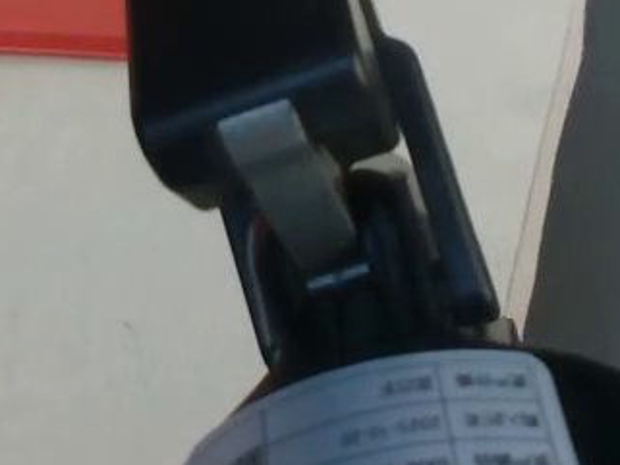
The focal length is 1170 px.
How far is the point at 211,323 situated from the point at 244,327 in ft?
0.072

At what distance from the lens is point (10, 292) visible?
0.610 m

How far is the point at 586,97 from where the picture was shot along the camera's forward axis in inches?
62.48

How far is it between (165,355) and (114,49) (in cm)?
18.3

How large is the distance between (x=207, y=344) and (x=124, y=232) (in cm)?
9.0

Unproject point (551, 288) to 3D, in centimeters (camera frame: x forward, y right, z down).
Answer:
(168.3, 33.4, 7.7)

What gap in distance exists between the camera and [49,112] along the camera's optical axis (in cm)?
59.2

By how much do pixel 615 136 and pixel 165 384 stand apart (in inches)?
39.87

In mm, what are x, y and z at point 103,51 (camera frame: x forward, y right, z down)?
(586, -104, -92)

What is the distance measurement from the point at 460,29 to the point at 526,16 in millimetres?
48

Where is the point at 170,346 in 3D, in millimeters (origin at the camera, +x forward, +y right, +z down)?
(669, -79, 65)

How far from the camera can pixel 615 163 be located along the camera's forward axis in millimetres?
1550

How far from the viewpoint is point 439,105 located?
0.711 meters

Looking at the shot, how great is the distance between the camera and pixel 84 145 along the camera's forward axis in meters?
0.606

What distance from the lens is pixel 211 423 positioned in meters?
0.698

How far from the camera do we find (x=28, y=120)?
0.588m

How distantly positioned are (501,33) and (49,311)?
316 mm

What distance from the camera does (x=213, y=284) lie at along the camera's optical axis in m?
0.671
